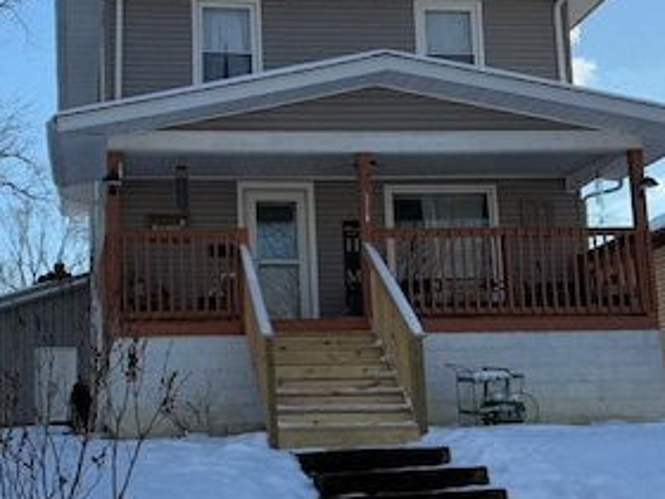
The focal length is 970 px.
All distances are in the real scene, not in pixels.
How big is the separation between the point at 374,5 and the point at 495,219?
13.3ft

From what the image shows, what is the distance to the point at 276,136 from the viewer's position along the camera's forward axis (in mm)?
12068

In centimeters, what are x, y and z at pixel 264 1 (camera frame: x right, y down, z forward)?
(-109, -391, 1552)

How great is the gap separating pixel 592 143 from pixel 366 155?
2.91 metres

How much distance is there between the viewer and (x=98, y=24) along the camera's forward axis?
53.0ft

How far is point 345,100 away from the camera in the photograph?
12395mm

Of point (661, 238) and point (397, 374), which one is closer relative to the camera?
point (397, 374)

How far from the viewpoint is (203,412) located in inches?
426

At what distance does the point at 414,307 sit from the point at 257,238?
9.94 ft

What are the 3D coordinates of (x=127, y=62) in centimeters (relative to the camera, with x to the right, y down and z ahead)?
(-314, -285, 1471)

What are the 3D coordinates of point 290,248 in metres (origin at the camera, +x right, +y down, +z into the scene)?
(-0.61, -0.01, 14.08)

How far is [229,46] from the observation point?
15.3 meters

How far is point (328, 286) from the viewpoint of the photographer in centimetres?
1406

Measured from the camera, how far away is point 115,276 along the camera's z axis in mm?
11129

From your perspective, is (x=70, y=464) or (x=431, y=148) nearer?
(x=70, y=464)

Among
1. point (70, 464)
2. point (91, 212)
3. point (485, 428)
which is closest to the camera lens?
point (70, 464)

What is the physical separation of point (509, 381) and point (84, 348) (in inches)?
349

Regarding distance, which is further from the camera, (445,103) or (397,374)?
(445,103)

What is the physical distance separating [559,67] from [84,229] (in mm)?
26493

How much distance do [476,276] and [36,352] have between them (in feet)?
35.2

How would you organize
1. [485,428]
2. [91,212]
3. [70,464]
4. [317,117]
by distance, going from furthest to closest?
[91,212] > [317,117] > [485,428] > [70,464]

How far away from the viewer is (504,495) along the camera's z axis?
7.41 metres

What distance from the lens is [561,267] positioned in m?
13.1
